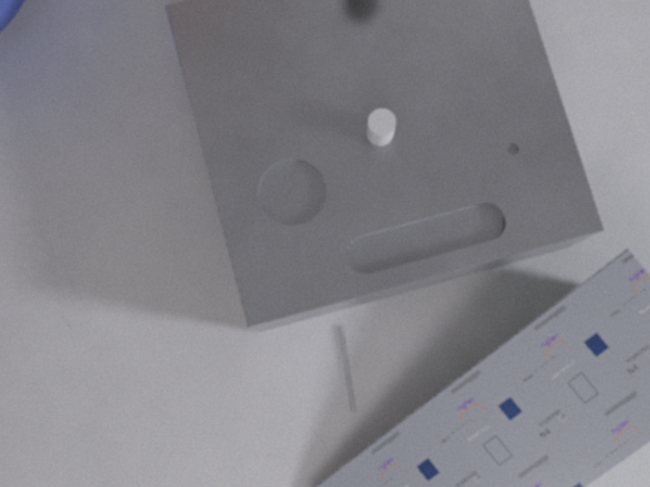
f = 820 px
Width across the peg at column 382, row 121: 1.5 cm
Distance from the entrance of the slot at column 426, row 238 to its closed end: 0.7 cm
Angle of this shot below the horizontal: 82 deg
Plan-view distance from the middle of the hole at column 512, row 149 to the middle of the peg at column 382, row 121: 7.7 cm
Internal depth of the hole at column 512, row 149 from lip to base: 0.3 cm
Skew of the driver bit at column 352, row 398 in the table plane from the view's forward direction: 4 deg
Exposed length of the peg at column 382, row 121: 2.2 cm
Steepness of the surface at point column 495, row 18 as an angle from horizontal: 0 deg
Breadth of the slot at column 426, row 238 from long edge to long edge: 2.2 cm
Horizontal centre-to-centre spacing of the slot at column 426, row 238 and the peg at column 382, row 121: 6.7 cm
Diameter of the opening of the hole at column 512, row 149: 0.7 cm
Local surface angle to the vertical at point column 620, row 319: 74 deg
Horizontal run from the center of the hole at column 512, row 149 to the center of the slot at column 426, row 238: 7.3 cm
